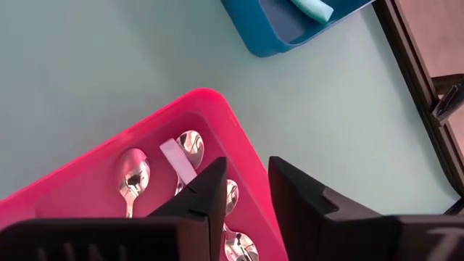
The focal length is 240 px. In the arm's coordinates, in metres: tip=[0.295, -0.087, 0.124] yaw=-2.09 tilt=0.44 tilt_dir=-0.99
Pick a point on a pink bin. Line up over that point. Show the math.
Pink bin: pixel (239, 138)
Going straight down, the gripper lands at: (214, 156)
Offset right in the image ≈ 0.013 m
Offset up in the image ≈ 0.017 m
Image right, in the arm's axes = (cos(yaw), sin(yaw)) = (cos(-2.09), sin(-2.09)) = (-0.496, -0.868)
Image up, in the arm's axes = (-sin(yaw), cos(yaw)) = (0.868, -0.496)
Move = offset right × image right + offset up × image up = 0.013 × (-0.496, -0.868) + 0.017 × (0.868, -0.496) = (0.008, -0.020) m
New position = tip + move = (0.295, -0.087) + (0.008, -0.020) = (0.303, -0.107) m
Length of the move = √(0.008² + (-0.020)²) = 0.022 m
Lined up before moving (within 0.02 m)? 0.022 ≥ 0.02, so no
